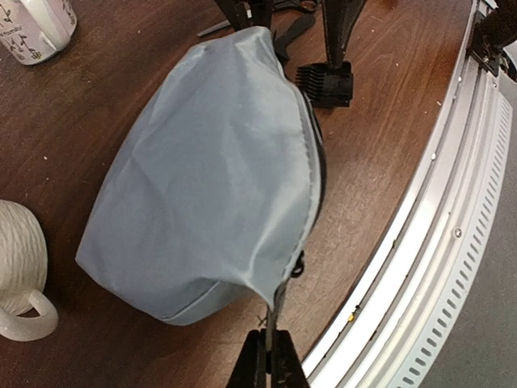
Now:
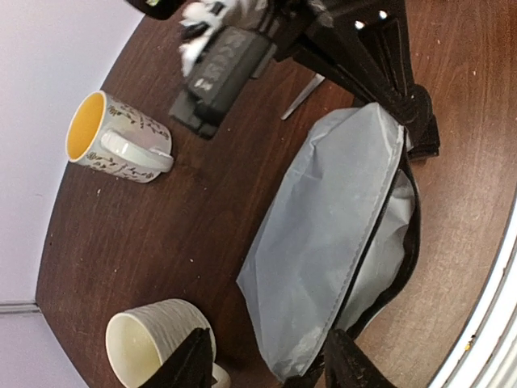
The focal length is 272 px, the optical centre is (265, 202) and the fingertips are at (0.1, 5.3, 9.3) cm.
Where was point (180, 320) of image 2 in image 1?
[11, 220]
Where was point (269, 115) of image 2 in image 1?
[186, 29]
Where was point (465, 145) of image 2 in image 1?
[373, 114]
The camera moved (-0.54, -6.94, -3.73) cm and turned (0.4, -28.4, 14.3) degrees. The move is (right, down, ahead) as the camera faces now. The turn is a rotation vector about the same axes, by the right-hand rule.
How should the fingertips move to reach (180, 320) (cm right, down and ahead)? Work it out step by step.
Match in image 1: (11, 220)
Lens distortion: significant, but it mostly cancels in the depth
With the camera's turn undone = (11, 220) rotated by (-0.4, 28.4, -14.3) degrees = (202, 250)
Disparity in y = 250 − 320 = -70 px
Pixels from centre = 250 − 202 = 48 px
Depth = (focal length × move down − pixels from centre × move ahead) ÷ disparity = (272 × (-6.94) − 48 × (-3.73)) ÷ (-70) = (-1887.68 − (-179.04)) ÷ (-70) = -1708.64 ÷ (-70) = 24.4 cm
Right of the camera ≈ -8.5 cm
Down from the camera ≈ 11.8 cm
Offset = (right, down, depth) − fingertips = (-8.5, 11.8, 24.4) − (0.1, 5.3, 9.3) = (-8.6, 6.5, 15.1) cm
Between the fingers? no
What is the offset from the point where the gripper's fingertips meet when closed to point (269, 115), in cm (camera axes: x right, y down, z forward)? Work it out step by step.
Match in image 1: (186, 29)
Lens distortion: too large to triangulate
Estimated depth ≈ 29.7 cm
Right of the camera ≈ 0.4 cm
Down from the camera ≈ -9.8 cm
Offset = (right, down, depth) − fingertips = (0.4, -9.8, 29.7) − (0.1, 5.3, 9.3) = (0.3, -15.1, 20.4) cm
Between the fingers? no
